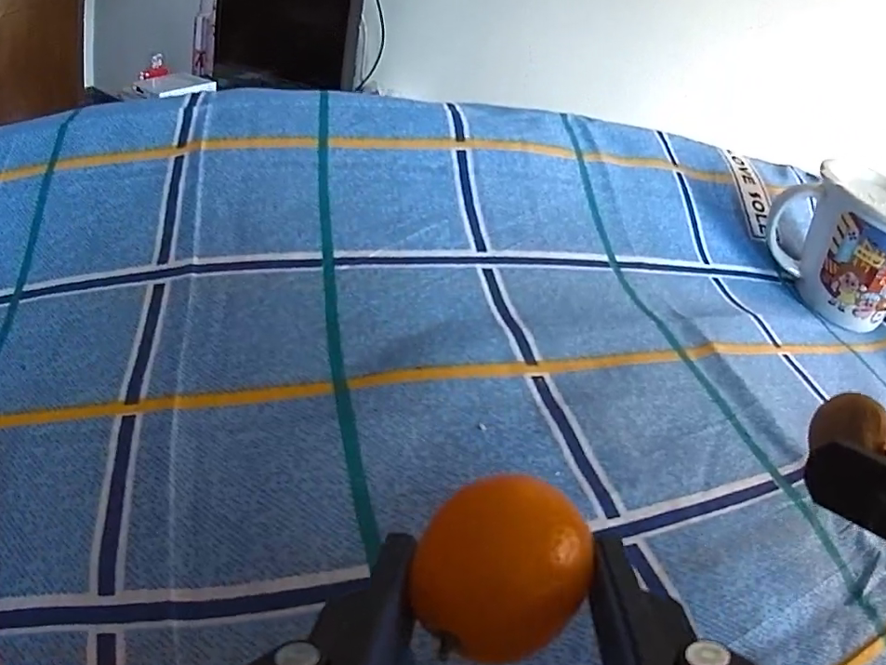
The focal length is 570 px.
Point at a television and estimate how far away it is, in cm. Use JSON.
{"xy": [288, 10], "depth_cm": 125.6}
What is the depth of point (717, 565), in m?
0.171
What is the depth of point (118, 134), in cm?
22.8
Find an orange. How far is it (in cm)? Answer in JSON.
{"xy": [500, 573], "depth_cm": 9.8}
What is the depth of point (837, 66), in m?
0.777
